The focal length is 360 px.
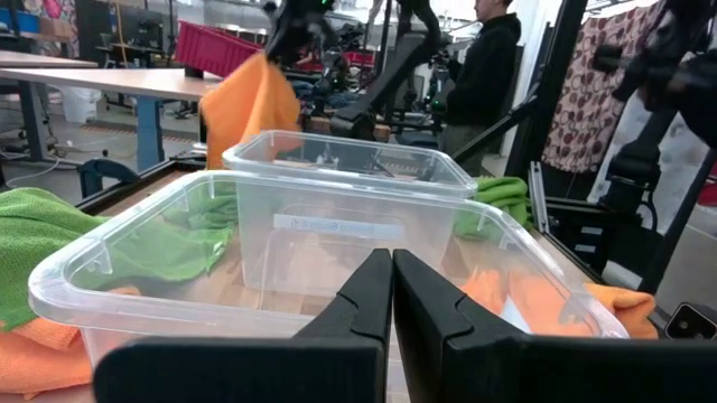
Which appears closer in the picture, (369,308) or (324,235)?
(369,308)

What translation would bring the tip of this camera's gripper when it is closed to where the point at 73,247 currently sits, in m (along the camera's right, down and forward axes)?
(-0.146, 0.001, 0.060)

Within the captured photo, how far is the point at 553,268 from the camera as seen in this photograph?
20.2 cm

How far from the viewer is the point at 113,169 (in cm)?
59.9

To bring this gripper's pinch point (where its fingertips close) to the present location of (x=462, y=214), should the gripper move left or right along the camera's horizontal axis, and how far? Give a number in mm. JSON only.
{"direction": "right", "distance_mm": 74}

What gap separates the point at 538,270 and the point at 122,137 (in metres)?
4.392

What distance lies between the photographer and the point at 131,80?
4.808 feet

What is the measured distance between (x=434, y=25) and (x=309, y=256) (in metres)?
0.633

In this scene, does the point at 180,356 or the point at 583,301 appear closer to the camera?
the point at 180,356

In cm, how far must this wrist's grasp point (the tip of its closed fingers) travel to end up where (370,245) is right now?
20.6

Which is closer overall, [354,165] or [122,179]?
[354,165]

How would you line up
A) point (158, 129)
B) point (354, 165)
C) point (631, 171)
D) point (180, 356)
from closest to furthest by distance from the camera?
point (180, 356)
point (354, 165)
point (631, 171)
point (158, 129)

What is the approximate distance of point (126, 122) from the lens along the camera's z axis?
397.0cm

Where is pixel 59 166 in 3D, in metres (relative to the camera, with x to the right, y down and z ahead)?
(-2.625, -0.335, 3.127)

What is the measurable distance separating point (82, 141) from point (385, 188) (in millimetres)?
4205

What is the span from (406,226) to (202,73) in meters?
1.859

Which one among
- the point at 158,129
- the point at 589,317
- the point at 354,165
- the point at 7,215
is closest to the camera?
the point at 589,317

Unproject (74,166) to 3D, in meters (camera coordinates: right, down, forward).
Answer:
(-2.526, -0.339, 3.162)

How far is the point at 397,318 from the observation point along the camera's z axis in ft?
0.297

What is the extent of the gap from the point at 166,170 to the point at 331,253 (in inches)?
21.32

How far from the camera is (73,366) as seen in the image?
0.256 metres

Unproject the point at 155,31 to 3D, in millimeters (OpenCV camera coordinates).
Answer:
(-1978, -1661, 3449)

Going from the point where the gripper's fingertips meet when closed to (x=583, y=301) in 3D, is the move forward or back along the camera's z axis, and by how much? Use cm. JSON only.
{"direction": "forward", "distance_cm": 6.3}

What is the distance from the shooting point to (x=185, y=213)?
26.5cm

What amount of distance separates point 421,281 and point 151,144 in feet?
6.165

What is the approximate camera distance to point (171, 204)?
24.7cm

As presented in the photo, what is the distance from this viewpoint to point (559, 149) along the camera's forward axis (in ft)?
10.279
